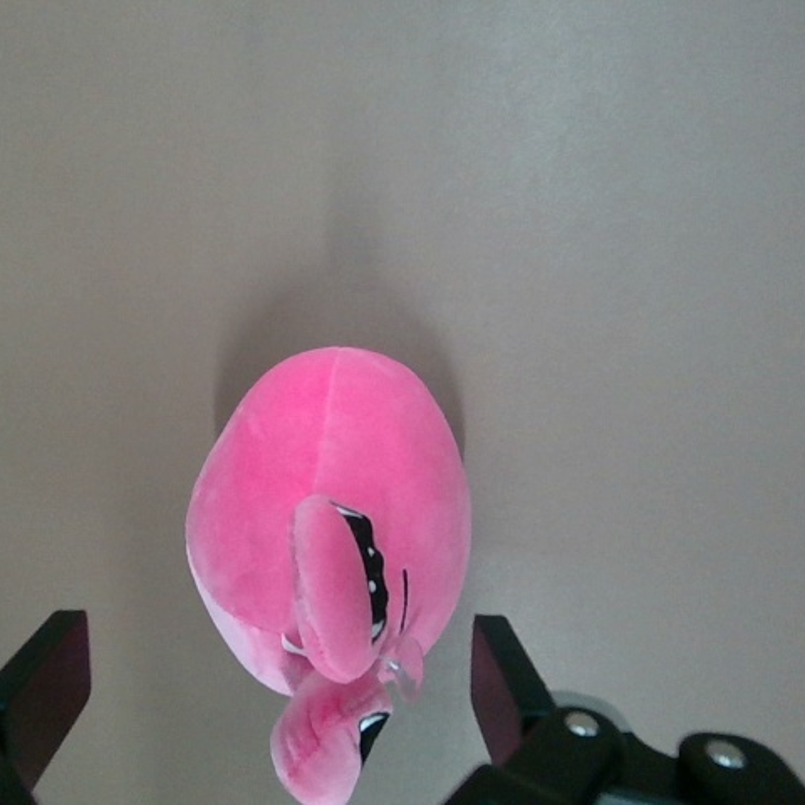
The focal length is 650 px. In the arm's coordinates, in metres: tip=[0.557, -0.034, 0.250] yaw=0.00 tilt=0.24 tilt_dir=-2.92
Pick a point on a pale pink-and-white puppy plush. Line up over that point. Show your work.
Pale pink-and-white puppy plush: at (329, 512)
Going straight down, the gripper lands at: (325, 577)
Gap right in the picture ≈ -0.003 m
Gap up in the picture ≈ 0.016 m
Picture right, in the arm's axes = (cos(yaw), sin(yaw)) = (cos(0.00), sin(0.00)) = (1.000, 0.000)
Picture up, in the arm's axes = (-sin(yaw), cos(yaw)) = (0.000, 1.000)
Move = gap right · picture right + gap up · picture up = -0.003 · (1.000, 0.000) + 0.016 · (0.000, 1.000) = (-0.003, 0.016) m
New position = tip + move = (0.557, -0.034) + (-0.003, 0.016) = (0.554, -0.018) m
Distance to move = √((-0.003)² + 0.016²) = 0.016 m
Lined up before moving (within 0.02 m)? 0.016 < 0.02, so yes
